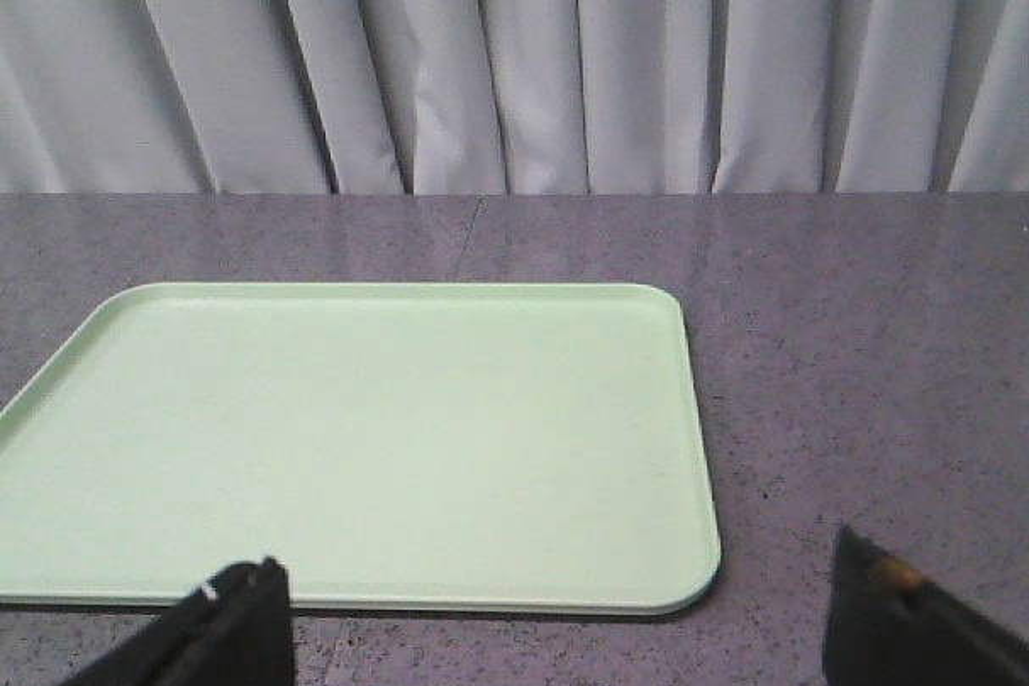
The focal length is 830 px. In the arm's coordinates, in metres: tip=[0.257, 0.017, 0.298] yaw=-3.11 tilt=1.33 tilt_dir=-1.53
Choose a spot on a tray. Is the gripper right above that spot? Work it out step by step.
Tray: pixel (431, 448)
Where the gripper would land: below the image
Error right in the image ≈ -0.071 m
Error up in the image ≈ 0.263 m
Image right, in the arm's axes = (cos(yaw), sin(yaw)) = (cos(-3.11), sin(-3.11)) = (-1.000, -0.032)
Image up, in the arm's axes = (-sin(yaw), cos(yaw)) = (0.032, -1.000)
Move = error right × image right + error up × image up = -0.071 × (-1.000, -0.032) + 0.263 × (0.032, -1.000) = (0.079, -0.261) m
Goal = tip + move = (0.257, 0.017) + (0.079, -0.261) = (0.336, -0.244) m
Length of the move = √(0.079² + (-0.261)²) = 0.273 m
Lined up (within 0.02 m)? 0.273 ≥ 0.02, so no
